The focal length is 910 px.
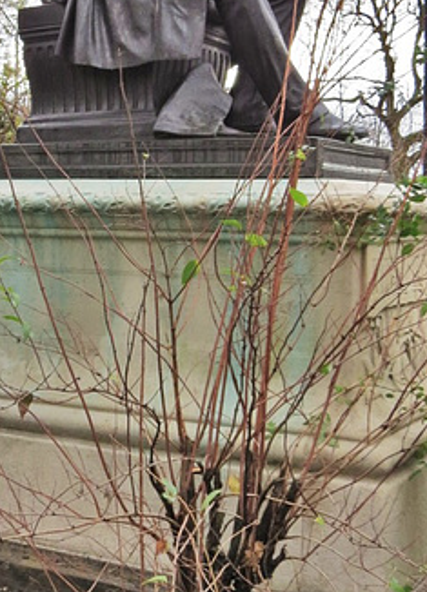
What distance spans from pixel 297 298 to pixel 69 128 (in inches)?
52.7

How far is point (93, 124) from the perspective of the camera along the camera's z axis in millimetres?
3699

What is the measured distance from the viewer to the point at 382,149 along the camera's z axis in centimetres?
391

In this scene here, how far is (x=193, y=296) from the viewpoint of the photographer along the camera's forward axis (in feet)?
10.4

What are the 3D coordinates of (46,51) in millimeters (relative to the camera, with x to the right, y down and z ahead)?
(-727, -1062, 3874)

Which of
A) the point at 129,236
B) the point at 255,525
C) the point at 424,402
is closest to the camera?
the point at 255,525

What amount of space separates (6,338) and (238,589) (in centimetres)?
146

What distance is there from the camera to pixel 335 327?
2.97 metres

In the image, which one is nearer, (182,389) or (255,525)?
(255,525)

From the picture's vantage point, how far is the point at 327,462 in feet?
9.21

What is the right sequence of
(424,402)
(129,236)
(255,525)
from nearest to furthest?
(255,525) < (424,402) < (129,236)

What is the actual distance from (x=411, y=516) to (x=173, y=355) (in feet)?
4.06

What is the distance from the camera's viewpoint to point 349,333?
2.28 metres

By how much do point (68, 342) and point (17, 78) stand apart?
6799 mm

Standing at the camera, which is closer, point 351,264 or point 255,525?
point 255,525

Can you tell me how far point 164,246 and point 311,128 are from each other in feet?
2.98

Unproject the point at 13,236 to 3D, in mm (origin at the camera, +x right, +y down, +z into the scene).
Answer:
(-776, -230, 3518)

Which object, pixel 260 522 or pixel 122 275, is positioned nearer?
pixel 260 522

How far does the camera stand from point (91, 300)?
337 cm

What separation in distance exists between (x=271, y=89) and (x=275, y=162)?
1595mm

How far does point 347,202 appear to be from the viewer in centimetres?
281

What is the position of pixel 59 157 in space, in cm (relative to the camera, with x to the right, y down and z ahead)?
(-63, -57, 369)

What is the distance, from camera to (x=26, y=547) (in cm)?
335
